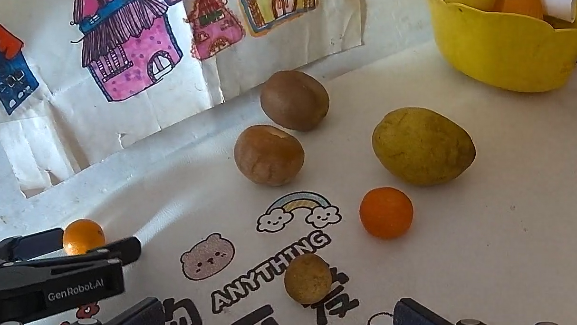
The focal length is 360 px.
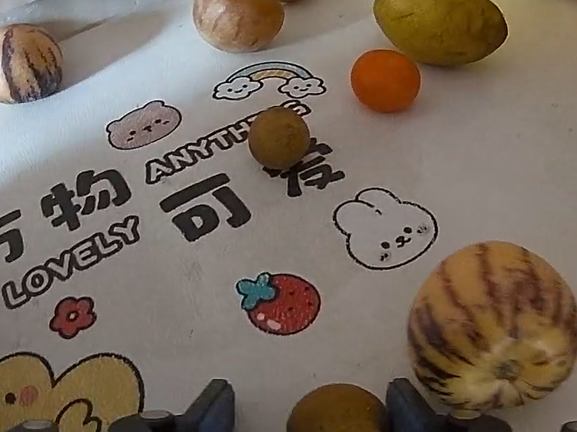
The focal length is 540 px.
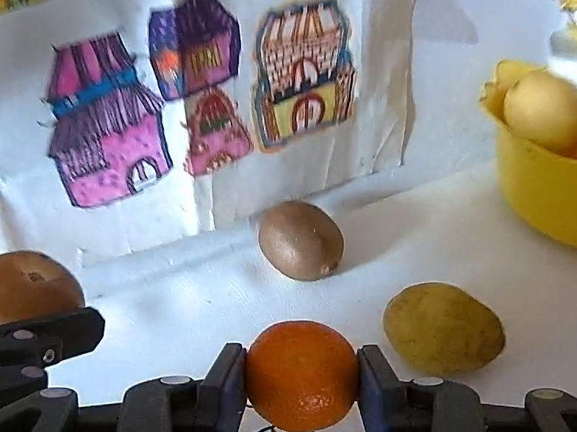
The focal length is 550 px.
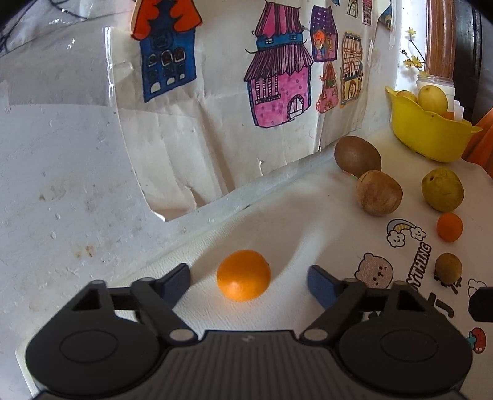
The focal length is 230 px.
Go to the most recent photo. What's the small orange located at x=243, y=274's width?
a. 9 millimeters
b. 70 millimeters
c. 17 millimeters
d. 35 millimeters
d
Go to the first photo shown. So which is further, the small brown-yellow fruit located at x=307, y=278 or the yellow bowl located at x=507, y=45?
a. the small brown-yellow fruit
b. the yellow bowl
b
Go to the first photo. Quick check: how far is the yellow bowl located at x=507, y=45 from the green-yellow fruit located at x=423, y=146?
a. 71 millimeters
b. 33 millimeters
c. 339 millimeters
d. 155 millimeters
d
